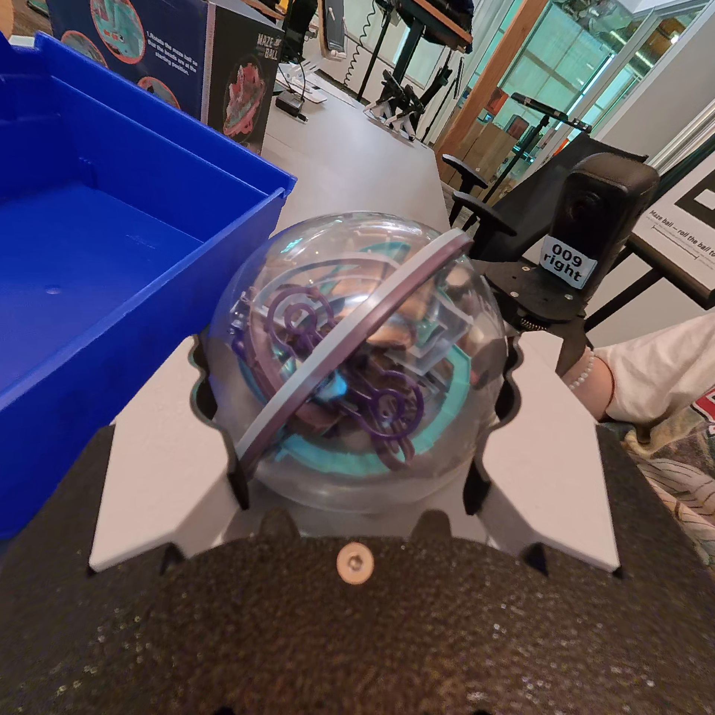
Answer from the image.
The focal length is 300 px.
<question>is the spot at pixel [49, 360] further away than 20 cm from cam
[A] Yes [B] No</question>
<answer>B</answer>
<question>Going by depth from the camera, is the spot at pixel [682, 491] the nearer one relative to the spot at pixel [500, 542]?
[A] No [B] Yes</question>
<answer>A</answer>
<question>Report the depth value at the spot at pixel [430, 24].
[A] 365.8 cm [B] 119.4 cm [C] 209.0 cm</question>
<answer>C</answer>
